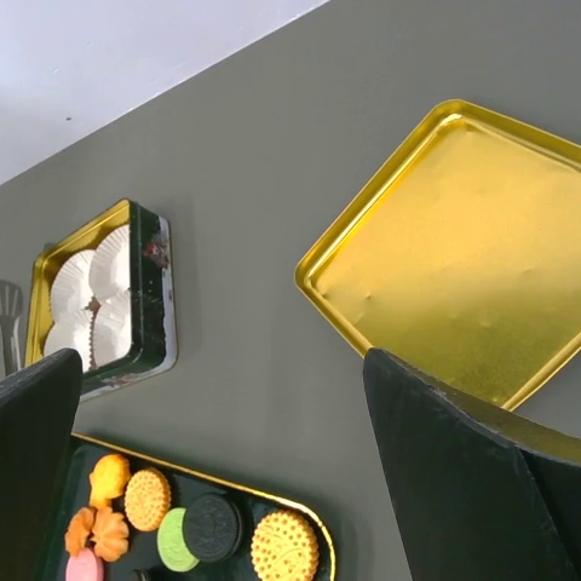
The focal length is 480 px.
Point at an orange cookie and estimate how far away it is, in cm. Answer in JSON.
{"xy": [149, 495], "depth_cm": 39.0}
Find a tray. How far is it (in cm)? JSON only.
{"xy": [471, 263], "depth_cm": 29.8}
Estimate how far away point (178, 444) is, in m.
0.41
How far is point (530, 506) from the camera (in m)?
0.07
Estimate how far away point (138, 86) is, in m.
0.59
